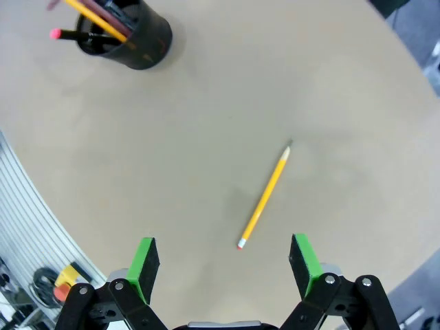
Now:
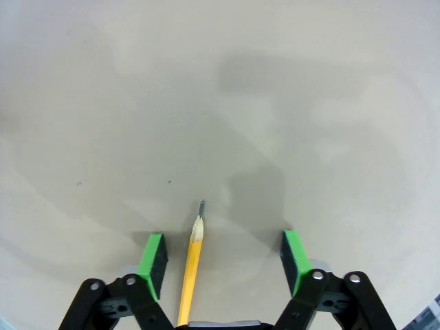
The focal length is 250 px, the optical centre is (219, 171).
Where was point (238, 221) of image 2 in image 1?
[304, 156]
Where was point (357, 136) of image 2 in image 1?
[364, 129]
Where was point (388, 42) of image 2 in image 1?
[385, 91]
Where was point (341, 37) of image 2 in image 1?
[363, 84]
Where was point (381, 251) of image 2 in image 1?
[373, 201]
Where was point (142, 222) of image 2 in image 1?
[258, 145]
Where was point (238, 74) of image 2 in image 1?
[319, 90]
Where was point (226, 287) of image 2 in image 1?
[287, 198]
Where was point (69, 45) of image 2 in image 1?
[248, 51]
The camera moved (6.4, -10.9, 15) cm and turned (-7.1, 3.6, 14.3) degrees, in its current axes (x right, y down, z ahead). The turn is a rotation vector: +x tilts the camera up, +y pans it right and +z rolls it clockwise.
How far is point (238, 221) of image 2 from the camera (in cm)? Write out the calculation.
In image 1: (304, 156)
Lens distortion: small
Corrected for the turn = (304, 156) rotated by (7.1, -3.6, -14.3) degrees = (278, 107)
Disparity in y = 107 - 221 = -114 px
Pixels from centre = 107 - 171 = -64 px
Depth = (focal length · move down - pixels from centre · move ahead) / disparity = (250 · (-10.9) - (-64) · 15) / (-114) = (-2725 - (-960)) / (-114) = -1765 / (-114) = 15.5 cm
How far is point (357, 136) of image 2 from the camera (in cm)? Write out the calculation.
In image 1: (364, 129)
Lens distortion: too large to triangulate
Depth ≈ 13.0 cm
